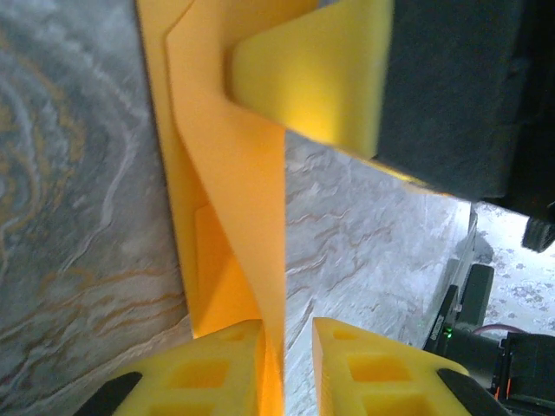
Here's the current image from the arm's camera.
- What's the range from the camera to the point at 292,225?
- 12.7 centimeters
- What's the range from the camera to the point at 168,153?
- 7.9 centimeters
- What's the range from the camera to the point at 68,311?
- 6.6 centimeters
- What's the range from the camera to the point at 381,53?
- 6.9 centimeters
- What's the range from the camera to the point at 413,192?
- 25.4 centimeters
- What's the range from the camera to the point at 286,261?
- 12.7 centimeters
